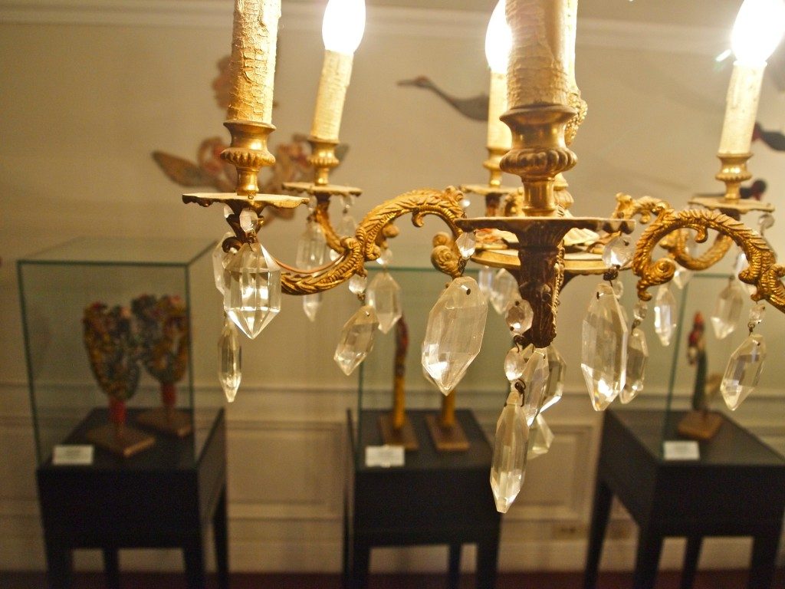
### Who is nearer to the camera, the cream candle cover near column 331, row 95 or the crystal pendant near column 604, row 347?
the crystal pendant

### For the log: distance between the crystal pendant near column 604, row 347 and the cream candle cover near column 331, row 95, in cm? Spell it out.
thirty-one centimetres

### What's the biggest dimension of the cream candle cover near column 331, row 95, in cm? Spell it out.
seven centimetres

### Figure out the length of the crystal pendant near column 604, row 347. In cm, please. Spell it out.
eight centimetres

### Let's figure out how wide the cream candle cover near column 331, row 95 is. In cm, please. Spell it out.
two centimetres

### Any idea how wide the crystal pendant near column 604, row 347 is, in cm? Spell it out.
three centimetres

